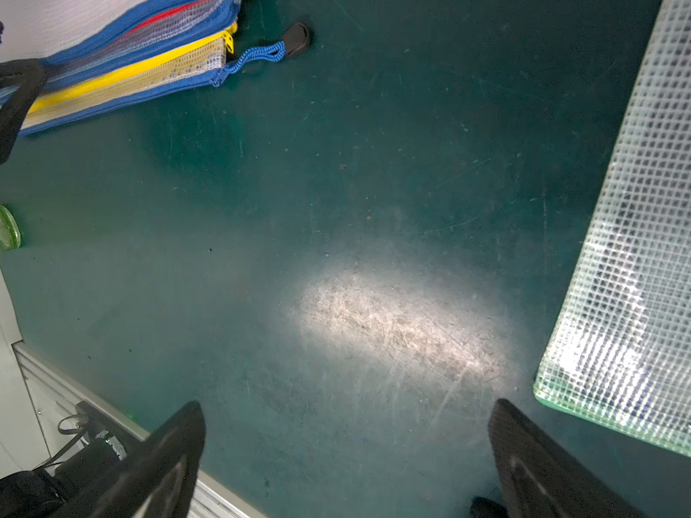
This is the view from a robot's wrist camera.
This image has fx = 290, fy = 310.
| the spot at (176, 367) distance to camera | 32.1 cm. |
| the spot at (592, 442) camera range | 16.6 cm. |
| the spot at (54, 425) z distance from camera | 54.4 cm. |
